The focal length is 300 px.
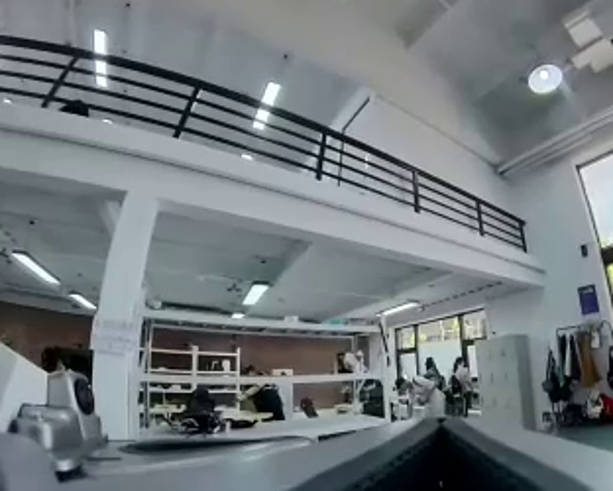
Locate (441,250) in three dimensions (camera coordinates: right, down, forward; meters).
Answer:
(1.515, 0.043, 3.173)

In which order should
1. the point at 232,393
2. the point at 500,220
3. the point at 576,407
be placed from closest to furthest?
the point at 576,407
the point at 500,220
the point at 232,393

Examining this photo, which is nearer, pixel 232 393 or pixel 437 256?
pixel 437 256

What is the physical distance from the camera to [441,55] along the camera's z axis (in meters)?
4.282

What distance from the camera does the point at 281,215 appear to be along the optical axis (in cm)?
269.0

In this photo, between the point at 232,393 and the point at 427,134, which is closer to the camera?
the point at 427,134

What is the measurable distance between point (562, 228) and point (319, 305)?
193.15 inches

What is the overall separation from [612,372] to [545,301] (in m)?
1.675

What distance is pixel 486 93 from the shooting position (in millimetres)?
4540

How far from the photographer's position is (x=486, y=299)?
4.907 metres

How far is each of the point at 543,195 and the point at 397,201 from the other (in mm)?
3117

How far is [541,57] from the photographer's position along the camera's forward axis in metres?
3.503

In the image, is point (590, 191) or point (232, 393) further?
point (232, 393)

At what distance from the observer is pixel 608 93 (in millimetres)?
2904

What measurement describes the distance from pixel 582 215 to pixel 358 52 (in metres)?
4.511

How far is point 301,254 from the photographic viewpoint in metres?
3.465

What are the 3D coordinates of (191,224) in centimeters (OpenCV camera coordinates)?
(-127.4, -23.0, 350.7)

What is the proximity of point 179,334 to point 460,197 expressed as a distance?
6.940 metres

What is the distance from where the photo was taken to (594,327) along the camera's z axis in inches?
106.75

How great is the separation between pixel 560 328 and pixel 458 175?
312.5 cm

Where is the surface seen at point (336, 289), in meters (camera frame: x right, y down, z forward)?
(0.497, 0.758, 5.171)

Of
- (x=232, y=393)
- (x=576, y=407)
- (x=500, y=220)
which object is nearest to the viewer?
(x=576, y=407)

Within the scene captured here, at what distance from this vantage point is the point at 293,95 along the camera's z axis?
558.2 cm
